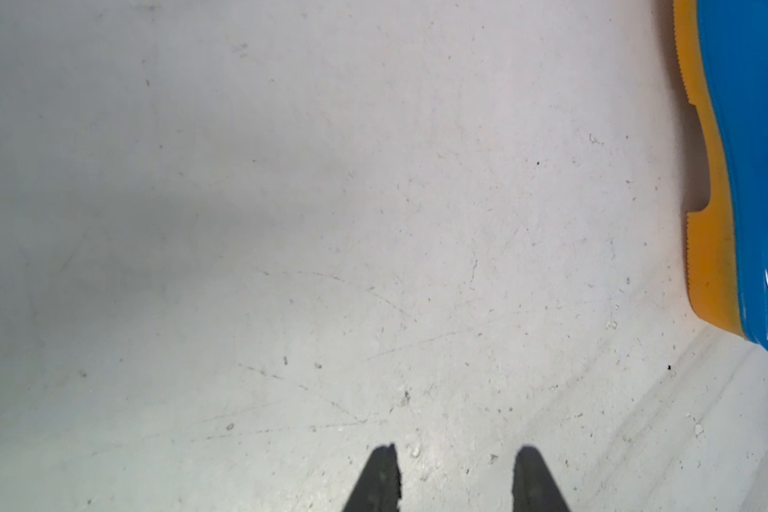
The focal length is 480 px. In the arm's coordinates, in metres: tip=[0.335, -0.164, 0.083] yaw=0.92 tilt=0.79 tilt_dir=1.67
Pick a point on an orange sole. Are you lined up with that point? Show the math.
Orange sole: pixel (712, 245)
Spot straight below the gripper: (314, 377)
Error right in the picture: about 0.202 m
Error up in the picture: about 0.032 m
Picture right, in the arm's axes = (cos(yaw), sin(yaw)) = (cos(0.92), sin(0.92)) = (0.606, 0.796)
Picture up, in the arm's axes = (-sin(yaw), cos(yaw)) = (-0.796, 0.606)
Move = error right * picture right + error up * picture up = 0.202 * (0.606, 0.796) + 0.032 * (-0.796, 0.606) = (0.097, 0.180) m
Goal = tip + move = (0.335, -0.164) + (0.097, 0.180) = (0.432, 0.016) m
Distance to move = sqrt(0.097^2 + 0.180^2) = 0.204 m
Lined up (within 0.02 m)? 0.204 >= 0.02, so no
